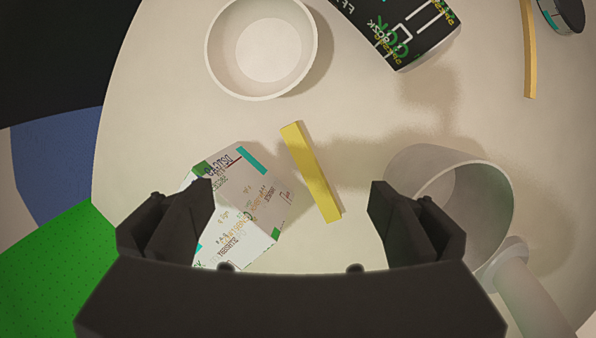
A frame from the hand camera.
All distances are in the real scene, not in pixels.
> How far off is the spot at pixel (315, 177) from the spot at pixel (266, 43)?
12.3cm
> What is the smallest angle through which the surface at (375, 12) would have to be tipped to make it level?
46 deg
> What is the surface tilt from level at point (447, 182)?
0 deg
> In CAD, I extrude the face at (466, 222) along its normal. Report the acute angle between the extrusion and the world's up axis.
84 deg
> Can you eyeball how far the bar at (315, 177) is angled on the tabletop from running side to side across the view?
63 deg
